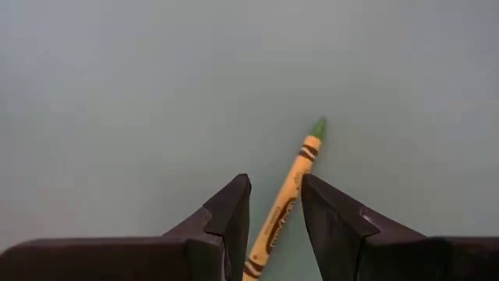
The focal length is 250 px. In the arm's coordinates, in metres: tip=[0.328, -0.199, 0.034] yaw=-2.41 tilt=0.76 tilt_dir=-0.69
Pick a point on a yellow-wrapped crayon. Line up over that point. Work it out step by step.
Yellow-wrapped crayon: pixel (288, 194)
Going straight down, the gripper lands at: (278, 197)
Offset right in the picture ~ 0.005 m
Offset up in the picture ~ 0.001 m
Picture right, in the arm's axes = (cos(yaw), sin(yaw)) = (cos(-2.41), sin(-2.41)) = (-0.744, -0.668)
Picture up, in the arm's axes = (-sin(yaw), cos(yaw)) = (0.668, -0.744)
Move = offset right * picture right + offset up * picture up = 0.005 * (-0.744, -0.668) + 0.001 * (0.668, -0.744) = (-0.003, -0.004) m
Target = tip + move = (0.328, -0.199) + (-0.003, -0.004) = (0.325, -0.203) m
Distance to move = sqrt((-0.003)**2 + (-0.004)**2) = 0.005 m
Already lined up (within 0.02 m)? 0.005 < 0.02, so yes
